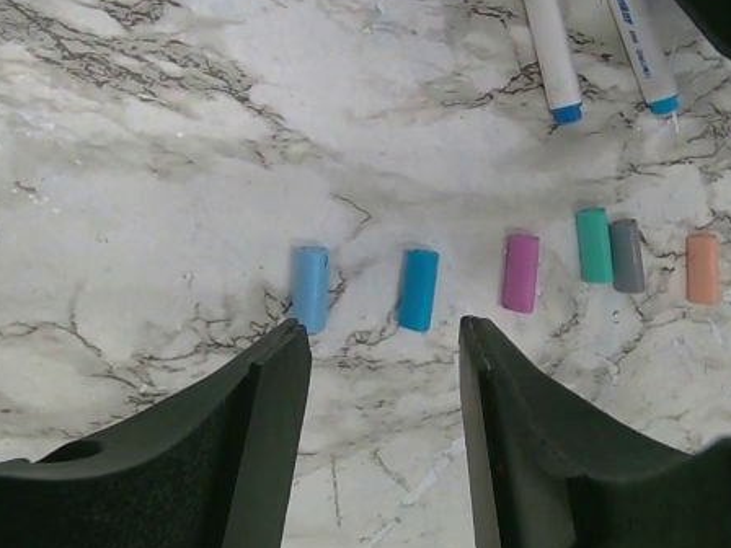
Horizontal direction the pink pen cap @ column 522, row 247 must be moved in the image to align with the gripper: left.
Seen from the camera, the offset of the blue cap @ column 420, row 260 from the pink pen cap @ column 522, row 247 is 0.04 m left, 0.01 m down and 0.01 m back.
